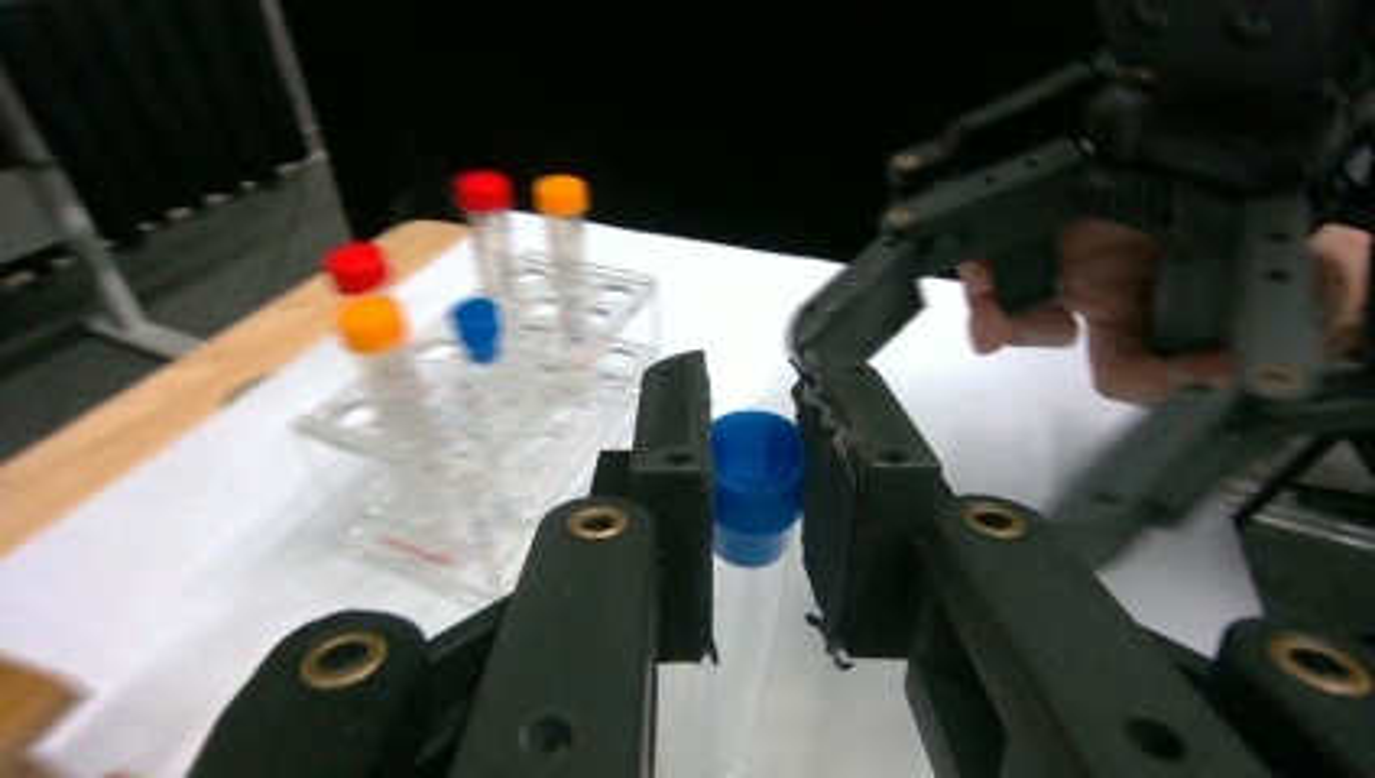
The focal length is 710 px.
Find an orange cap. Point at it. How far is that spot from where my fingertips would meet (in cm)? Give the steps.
Where the fingertips would meet: at (747, 437), depth ≈ 11.4 cm
Orange cap: at (371, 316), depth ≈ 22.9 cm
Ahead = object depth - fingertip depth = 22.9 - 11.4 = 11.5 cm
Right of the fingertips ≈ -11.3 cm
Down from the fingertips ≈ -3.2 cm
Distance = sqrt(ahead^2 + right^2 + down^2) = sqrt(11.5^2 + (-11.3)^2 + (-3.2)^2) = 16.4 cm
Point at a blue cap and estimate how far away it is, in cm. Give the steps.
Location: (757, 442)
Opposite edges: (758, 413), (758, 565)
Apparent size = 565 - 413 = 152 px
Physical size ≈ 2.0 cm
Distance from the camera = focal length * physical size / apparent size = 710 * 2.0 / 152 = 9.3 cm
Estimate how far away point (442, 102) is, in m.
1.319
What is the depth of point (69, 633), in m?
0.272
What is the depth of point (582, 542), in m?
0.066
